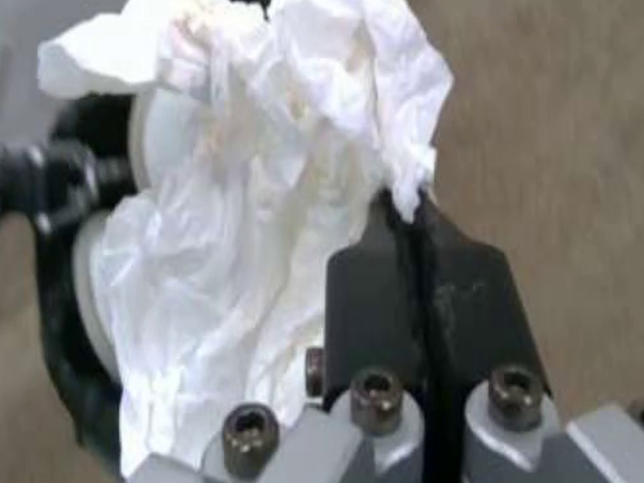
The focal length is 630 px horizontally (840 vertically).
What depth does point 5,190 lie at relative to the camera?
0.385m

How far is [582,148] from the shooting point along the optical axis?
651 millimetres

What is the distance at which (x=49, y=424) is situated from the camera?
0.638 m

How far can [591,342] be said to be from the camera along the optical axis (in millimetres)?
565

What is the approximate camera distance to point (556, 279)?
1.963ft

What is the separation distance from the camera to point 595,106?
66.8cm

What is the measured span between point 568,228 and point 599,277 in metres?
0.049

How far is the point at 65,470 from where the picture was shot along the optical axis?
2.032ft

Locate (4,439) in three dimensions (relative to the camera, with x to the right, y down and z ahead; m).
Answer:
(-0.313, 0.147, 0.640)

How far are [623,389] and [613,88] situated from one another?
262 mm

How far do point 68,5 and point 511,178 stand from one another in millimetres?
499

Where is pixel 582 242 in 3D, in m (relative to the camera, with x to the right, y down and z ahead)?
(0.256, 0.000, 0.608)

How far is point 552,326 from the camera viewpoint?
58.1 centimetres

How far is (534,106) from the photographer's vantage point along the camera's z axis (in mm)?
685

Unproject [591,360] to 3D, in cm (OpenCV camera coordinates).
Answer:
(24.3, 8.0, 55.9)

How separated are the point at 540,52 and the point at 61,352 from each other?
1.845 ft
